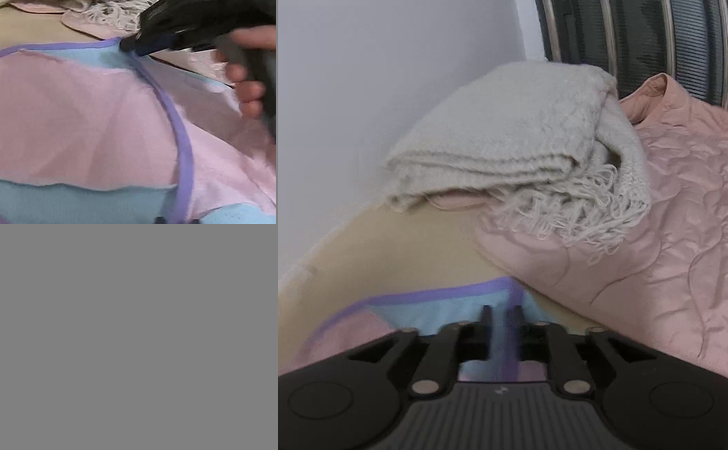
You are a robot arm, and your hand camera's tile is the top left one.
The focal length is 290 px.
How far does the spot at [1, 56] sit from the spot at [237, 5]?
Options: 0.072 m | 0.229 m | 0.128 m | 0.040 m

0.229 m

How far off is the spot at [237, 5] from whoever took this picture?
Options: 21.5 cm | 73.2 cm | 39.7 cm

21.5 cm

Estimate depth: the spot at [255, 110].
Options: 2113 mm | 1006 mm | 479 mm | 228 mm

228 mm

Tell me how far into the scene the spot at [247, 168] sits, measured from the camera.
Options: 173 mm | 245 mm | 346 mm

245 mm

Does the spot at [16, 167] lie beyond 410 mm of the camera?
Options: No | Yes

No

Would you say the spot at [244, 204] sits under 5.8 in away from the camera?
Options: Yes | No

No

